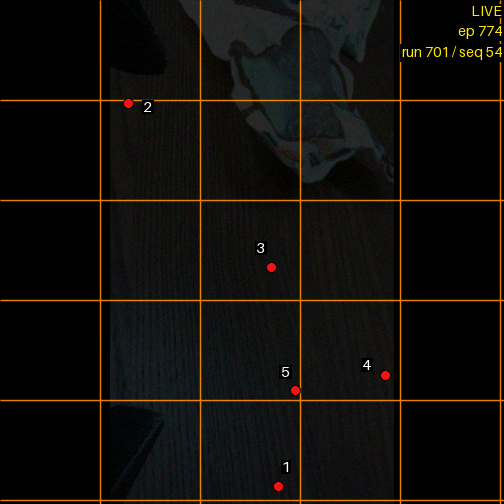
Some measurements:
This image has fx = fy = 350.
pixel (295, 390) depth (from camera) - 0.187 metres
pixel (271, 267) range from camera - 0.212 metres
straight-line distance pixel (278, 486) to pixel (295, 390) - 0.043 metres
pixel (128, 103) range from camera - 0.218 metres
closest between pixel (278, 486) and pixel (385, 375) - pixel (278, 486)
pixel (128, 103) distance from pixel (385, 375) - 0.235 metres
